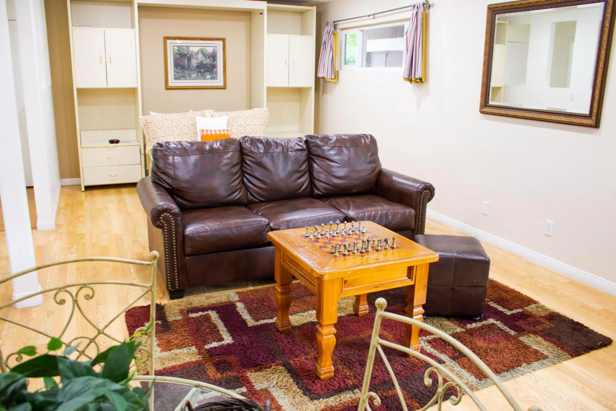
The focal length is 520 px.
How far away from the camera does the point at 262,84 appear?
6816 mm

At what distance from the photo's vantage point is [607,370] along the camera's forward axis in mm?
2703

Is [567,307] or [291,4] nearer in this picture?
[567,307]

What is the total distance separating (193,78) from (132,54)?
1004 millimetres

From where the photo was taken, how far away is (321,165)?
4172 millimetres

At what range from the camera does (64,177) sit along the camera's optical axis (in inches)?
254

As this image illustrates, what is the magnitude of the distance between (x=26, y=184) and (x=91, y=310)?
3.97m

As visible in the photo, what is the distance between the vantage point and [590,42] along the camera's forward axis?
3.61m

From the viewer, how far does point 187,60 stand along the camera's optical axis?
6.84 m

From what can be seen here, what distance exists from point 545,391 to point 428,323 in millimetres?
737

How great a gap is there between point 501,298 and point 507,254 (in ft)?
3.19

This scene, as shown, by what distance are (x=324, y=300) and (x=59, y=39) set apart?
525cm

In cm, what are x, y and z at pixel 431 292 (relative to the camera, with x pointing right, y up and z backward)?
(74, -53, -316)

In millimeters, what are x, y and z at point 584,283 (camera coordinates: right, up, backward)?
(2001, -566, -3793)

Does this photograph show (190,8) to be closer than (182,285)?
No

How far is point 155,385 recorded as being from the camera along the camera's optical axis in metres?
1.46

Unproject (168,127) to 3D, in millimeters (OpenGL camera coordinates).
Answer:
(-1550, 868, -5812)

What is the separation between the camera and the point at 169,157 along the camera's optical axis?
3713 millimetres

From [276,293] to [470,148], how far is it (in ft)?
8.60

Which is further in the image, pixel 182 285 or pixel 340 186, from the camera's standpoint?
pixel 340 186

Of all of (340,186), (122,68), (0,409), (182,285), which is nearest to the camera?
(0,409)

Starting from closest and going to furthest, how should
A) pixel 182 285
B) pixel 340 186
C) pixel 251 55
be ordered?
pixel 182 285 → pixel 340 186 → pixel 251 55

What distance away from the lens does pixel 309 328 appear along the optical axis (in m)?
3.02
